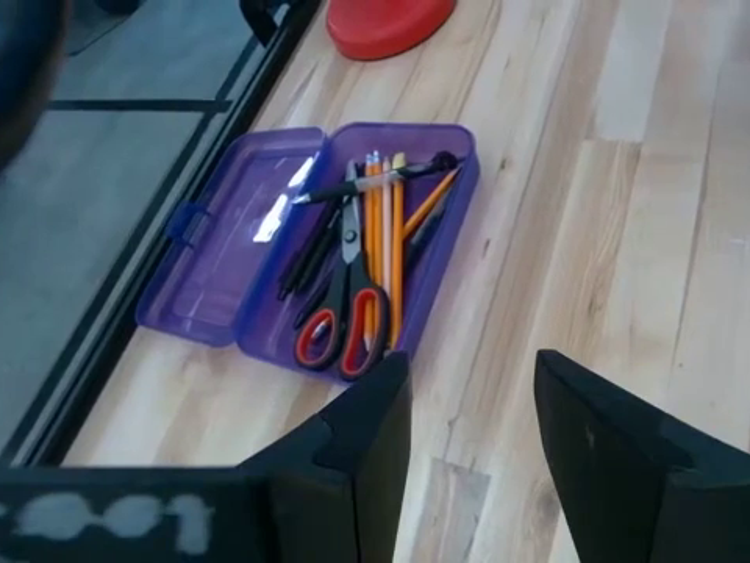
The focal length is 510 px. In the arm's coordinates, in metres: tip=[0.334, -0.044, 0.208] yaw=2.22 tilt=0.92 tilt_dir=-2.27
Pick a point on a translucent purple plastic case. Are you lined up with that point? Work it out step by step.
Translucent purple plastic case: at (241, 235)
Where the gripper would land if it went straight down: (558, 507)
Error right in the image: about -0.258 m
Error up in the image: about 0.245 m
Image right, in the arm's axes = (cos(yaw), sin(yaw)) = (cos(2.22), sin(2.22)) = (-0.605, 0.797)
Image up, in the arm's axes = (-sin(yaw), cos(yaw)) = (-0.797, -0.605)
Move = error right * image right + error up * image up = -0.258 * (-0.605, 0.797) + 0.245 * (-0.797, -0.605) = (-0.039, -0.354) m
New position = tip + move = (0.334, -0.044) + (-0.039, -0.354) = (0.295, -0.398) m
Length of the move = sqrt((-0.039)^2 + (-0.354)^2) = 0.356 m
Lined up (within 0.02 m)? 0.356 >= 0.02, so no
